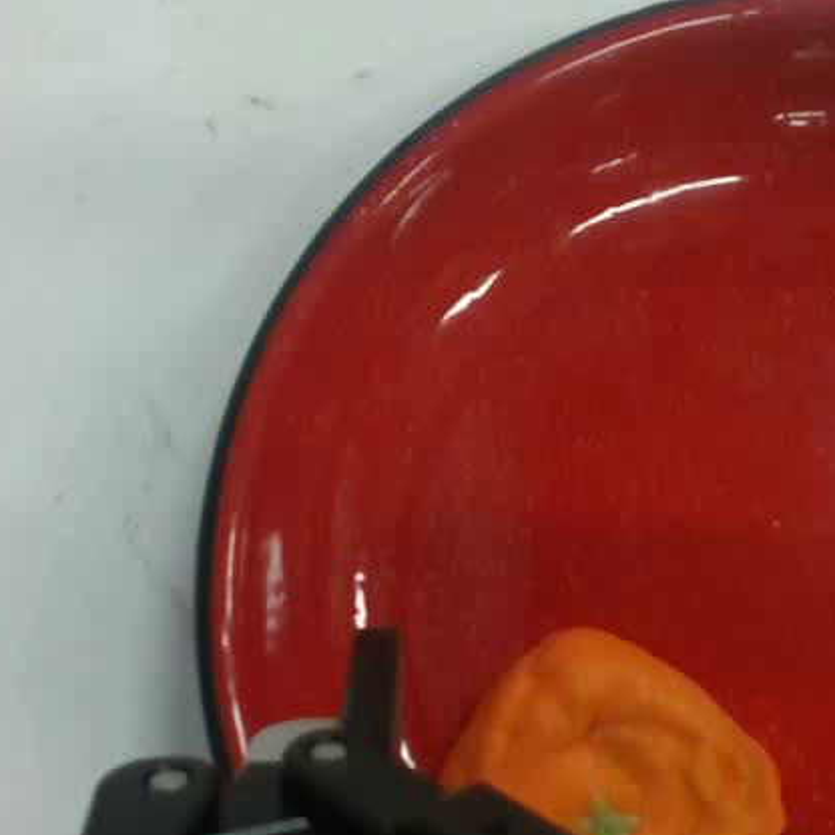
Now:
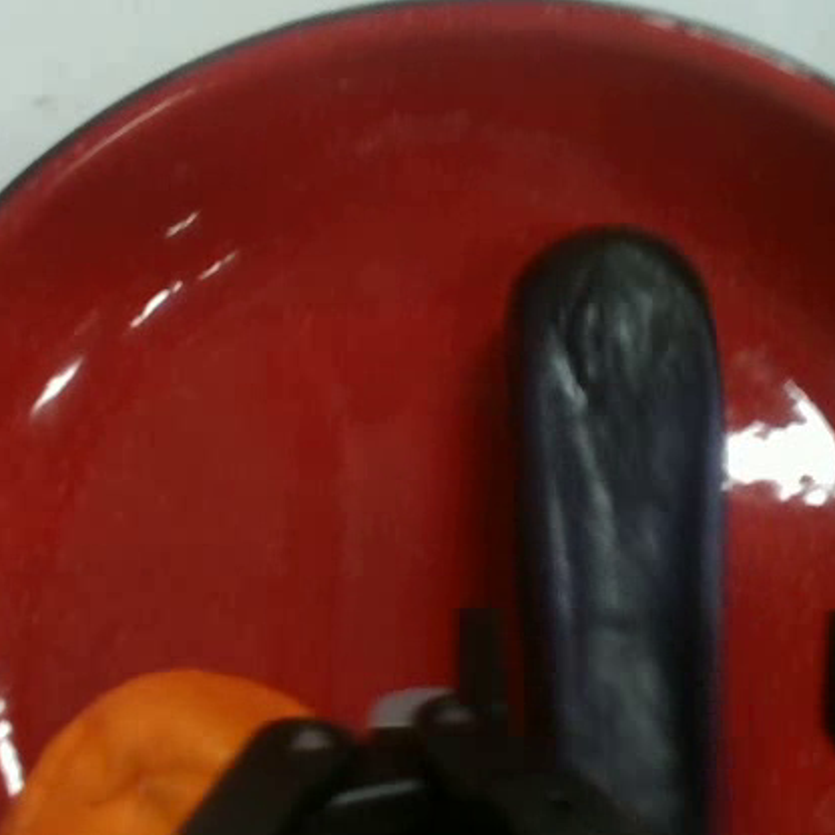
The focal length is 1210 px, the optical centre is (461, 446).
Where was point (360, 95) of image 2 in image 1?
[714, 75]
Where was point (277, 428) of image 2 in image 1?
[619, 400]
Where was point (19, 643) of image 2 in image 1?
[383, 599]
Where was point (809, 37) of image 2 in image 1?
out of view
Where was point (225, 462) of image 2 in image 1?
[570, 431]
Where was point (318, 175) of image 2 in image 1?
[659, 154]
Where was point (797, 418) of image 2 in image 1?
out of view
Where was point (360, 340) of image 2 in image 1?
[697, 316]
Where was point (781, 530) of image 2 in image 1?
out of view
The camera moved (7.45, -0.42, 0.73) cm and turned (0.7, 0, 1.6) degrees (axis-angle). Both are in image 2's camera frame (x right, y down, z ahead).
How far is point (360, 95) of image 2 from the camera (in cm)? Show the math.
Match in image 1: (714, 75)
Lens distortion: small
With the camera's turn undone = (714, 75) rotated by (-0.7, 0, -1.6) degrees = (703, 84)
Parallax in x = 703 - 360 = 343 px
Pixels from centre = 703 - 461 = 242 px
Depth = (focal length * move right - pixels from centre * move ahead) / parallax = (1210 * 7.45 - 242 * 0.73) / 343 = (9014.5 - 176.66) / 343 = 8837.84 / 343 = 25.8 cm
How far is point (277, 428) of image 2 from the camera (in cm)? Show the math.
Match in image 1: (619, 400)
Lens distortion: small
With the camera's turn undone = (619, 400) rotated by (-0.7, 0, -1.6) degrees = (618, 410)
Parallax in x = 618 - 277 = 341 px
Pixels from centre = 618 - 461 = 157 px
Depth = (focal length * move right - pixels from centre * move ahead) / parallax = (1210 * 7.45 - 157 * 0.73) / 341 = (9014.5 - 114.61) / 341 = 8899.89 / 341 = 26.1 cm
